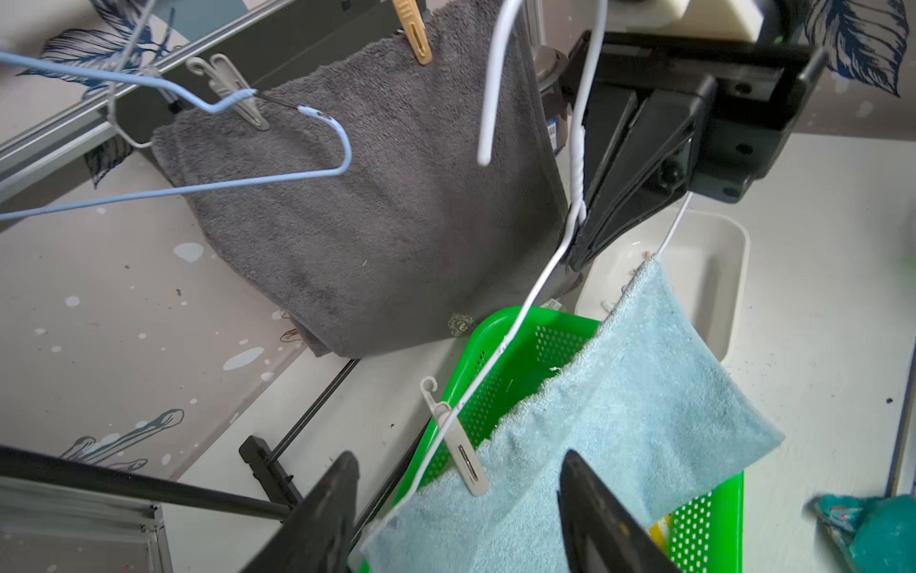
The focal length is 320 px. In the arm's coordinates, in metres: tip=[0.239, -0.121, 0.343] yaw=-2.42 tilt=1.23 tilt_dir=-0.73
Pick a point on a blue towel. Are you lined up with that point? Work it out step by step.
Blue towel: at (619, 421)
Where the gripper would land if it went straight down: (545, 542)
Offset right in the image ≈ 0.071 m
Offset up in the image ≈ 0.068 m
Image right, in the arm's axes = (cos(yaw), sin(yaw)) = (cos(-2.42), sin(-2.42)) = (-0.751, -0.661)
Image up, in the arm's axes = (-sin(yaw), cos(yaw)) = (0.661, -0.751)
Move = offset right × image right + offset up × image up = 0.071 × (-0.751, -0.661) + 0.068 × (0.661, -0.751) = (-0.008, -0.098) m
Goal = tip + move = (0.239, -0.121) + (-0.008, -0.098) = (0.231, -0.219) m
Length of the move = √((-0.008)² + (-0.098)²) = 0.098 m
Lined up (within 0.02 m)? 0.098 ≥ 0.02, so no
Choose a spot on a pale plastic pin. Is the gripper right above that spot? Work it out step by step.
Pale plastic pin: at (458, 449)
Where the gripper would land if it went straight down: (545, 542)
Offset right in the image ≈ -0.033 m
Offset up in the image ≈ 0.035 m
Image right, in the arm's axes = (cos(yaw), sin(yaw)) = (cos(-2.42), sin(-2.42)) = (-0.751, -0.661)
Image up, in the arm's axes = (-sin(yaw), cos(yaw)) = (0.661, -0.751)
Move = offset right × image right + offset up × image up = -0.033 × (-0.751, -0.661) + 0.035 × (0.661, -0.751) = (0.048, -0.004) m
Goal = tip + move = (0.239, -0.121) + (0.048, -0.004) = (0.287, -0.125) m
Length of the move = √(0.048² + (-0.004)²) = 0.048 m
Lined up (within 0.02 m)? 0.048 ≥ 0.02, so no
